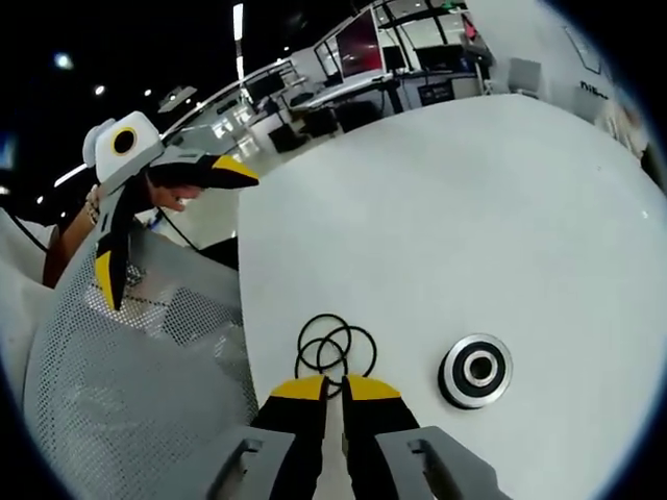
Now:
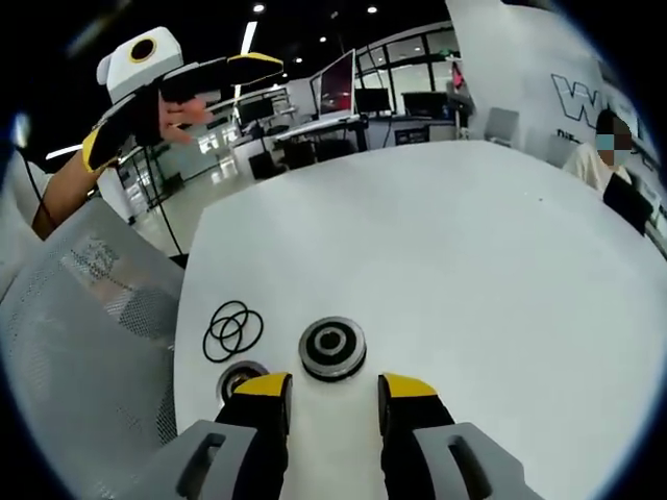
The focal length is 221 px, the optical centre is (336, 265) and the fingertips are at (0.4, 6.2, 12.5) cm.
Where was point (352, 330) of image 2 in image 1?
[499, 351]
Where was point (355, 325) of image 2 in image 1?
[500, 343]
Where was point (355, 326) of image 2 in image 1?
[501, 344]
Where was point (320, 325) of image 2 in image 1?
[465, 348]
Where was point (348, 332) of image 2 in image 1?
[497, 355]
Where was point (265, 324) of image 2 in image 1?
[376, 345]
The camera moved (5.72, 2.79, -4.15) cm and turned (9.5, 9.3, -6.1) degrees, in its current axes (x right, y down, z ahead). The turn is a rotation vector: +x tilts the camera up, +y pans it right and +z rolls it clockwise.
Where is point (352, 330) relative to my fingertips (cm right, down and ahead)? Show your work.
Same point in image 1: (499, 351)
Lens distortion: too large to triangulate
Estimated depth ≈ 13.4 cm
Right of the camera ≈ 1.1 cm
Down from the camera ≈ 4.1 cm
From the fingertips = (right, down, depth) − fingertips = (1.1, 4.1, 13.4) − (0.4, 6.2, 12.5) = (0.7, -2.1, 0.9) cm
Would closing now pinch that exact spot? no
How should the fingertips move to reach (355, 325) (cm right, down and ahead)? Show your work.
Same point in image 1: (500, 343)
Lens distortion: too large to triangulate
Estimated depth ≈ 13.7 cm
Right of the camera = (x − centre x) × depth / focal length = (355 − 336) × 13.7 / 221 = 1.2 cm
Down from the camera = (y − centre y) × depth / focal length = (325 − 265) × 13.7 / 221 = 3.7 cm
From the fingertips = (right, down, depth) − fingertips = (1.2, 3.7, 13.7) − (0.4, 6.2, 12.5) = (0.8, -2.5, 1.2) cm
Would closing now pinch that exact spot? no
